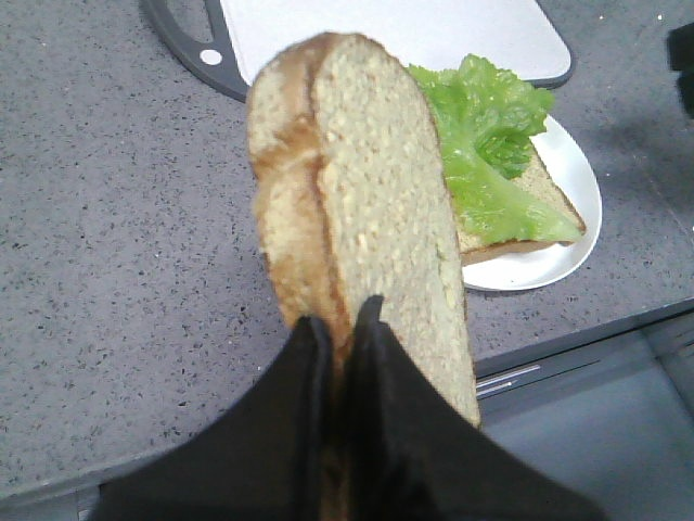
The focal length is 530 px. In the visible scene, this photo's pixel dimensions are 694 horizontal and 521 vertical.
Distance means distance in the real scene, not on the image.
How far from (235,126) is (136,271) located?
12.5 cm

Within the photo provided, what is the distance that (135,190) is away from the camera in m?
0.327

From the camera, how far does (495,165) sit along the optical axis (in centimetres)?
36.3

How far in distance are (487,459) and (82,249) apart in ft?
0.942

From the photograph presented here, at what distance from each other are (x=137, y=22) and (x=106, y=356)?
0.255 meters

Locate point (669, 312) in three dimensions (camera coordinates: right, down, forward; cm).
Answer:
(22.9, 5.4, 38.1)

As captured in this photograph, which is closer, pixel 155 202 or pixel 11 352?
pixel 11 352

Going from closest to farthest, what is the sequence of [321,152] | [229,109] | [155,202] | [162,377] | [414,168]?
[321,152] → [414,168] → [162,377] → [155,202] → [229,109]

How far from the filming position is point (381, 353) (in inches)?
3.92

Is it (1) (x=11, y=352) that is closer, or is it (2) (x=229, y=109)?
(1) (x=11, y=352)

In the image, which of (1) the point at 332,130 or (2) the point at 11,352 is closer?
(1) the point at 332,130

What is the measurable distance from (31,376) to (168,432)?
73 mm

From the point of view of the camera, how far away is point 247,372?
0.940 ft

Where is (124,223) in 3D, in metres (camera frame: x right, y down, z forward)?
(-0.132, -0.008, 0.315)

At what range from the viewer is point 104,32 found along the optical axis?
0.387 meters

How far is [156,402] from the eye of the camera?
0.270m

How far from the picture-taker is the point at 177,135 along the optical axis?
0.355 metres

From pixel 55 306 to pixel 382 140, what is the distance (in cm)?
22.6

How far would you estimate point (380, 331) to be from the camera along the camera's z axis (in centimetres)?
10.8

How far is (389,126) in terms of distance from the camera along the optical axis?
144 mm

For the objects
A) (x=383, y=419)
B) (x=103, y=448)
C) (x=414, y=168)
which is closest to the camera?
(x=383, y=419)

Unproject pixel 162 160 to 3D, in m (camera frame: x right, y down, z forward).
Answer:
(-0.119, -0.049, 0.342)

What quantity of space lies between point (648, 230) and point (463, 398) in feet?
1.003
